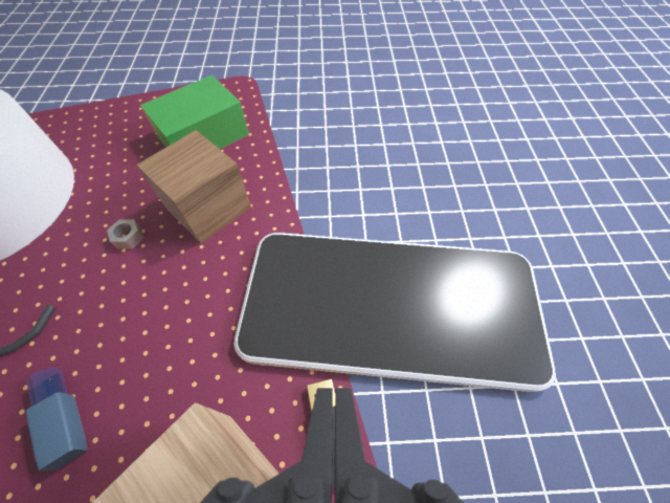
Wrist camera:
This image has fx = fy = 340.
<question>the depth at the phone located at (396, 312), in cm? Tell me briefly.</question>
<answer>It's about 18.0 centimeters away.</answer>
<question>What's the z-distance of the cube located at (197, 184) from the camera, in cm? Tell me briefly.</question>
<answer>18.5 centimeters or so.</answer>
<question>How much more distant than the point at (438, 451) is the nut located at (123, 230), in cm? Tell me briefly.</question>
<answer>The nut located at (123, 230) is farther by 5.9 centimeters.</answer>
